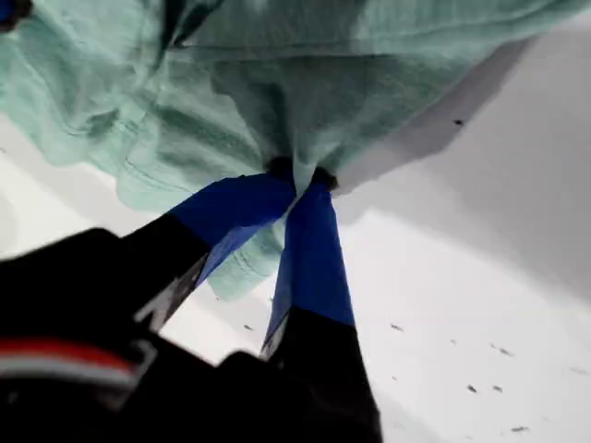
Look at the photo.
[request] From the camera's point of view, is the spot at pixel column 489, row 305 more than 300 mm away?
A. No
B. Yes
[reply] A.
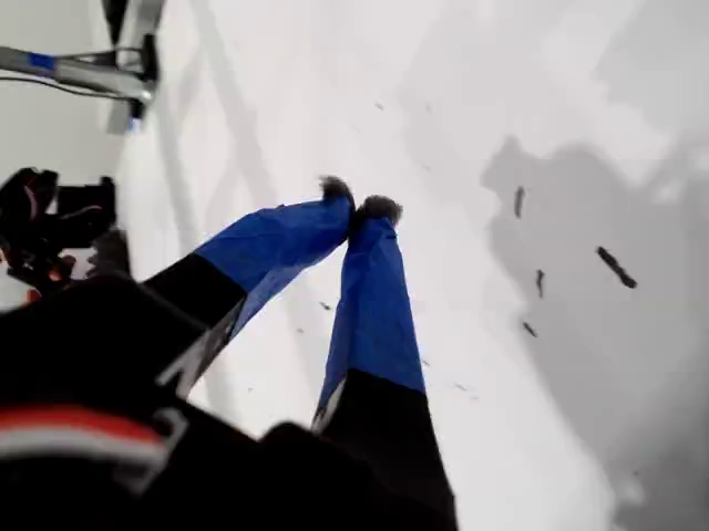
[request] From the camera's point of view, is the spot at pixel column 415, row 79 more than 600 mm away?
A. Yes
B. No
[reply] B.
